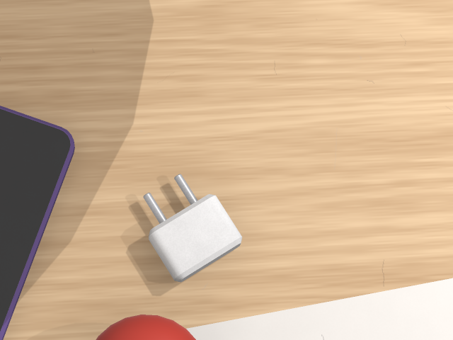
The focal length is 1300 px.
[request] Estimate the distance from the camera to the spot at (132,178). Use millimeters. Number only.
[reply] 690
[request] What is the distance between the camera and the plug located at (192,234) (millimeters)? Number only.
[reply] 667
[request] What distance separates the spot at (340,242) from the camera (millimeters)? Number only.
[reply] 689
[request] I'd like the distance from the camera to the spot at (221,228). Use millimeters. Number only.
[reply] 669
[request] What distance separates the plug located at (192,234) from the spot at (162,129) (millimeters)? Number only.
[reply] 64
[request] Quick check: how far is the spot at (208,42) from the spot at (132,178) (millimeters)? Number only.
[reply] 86
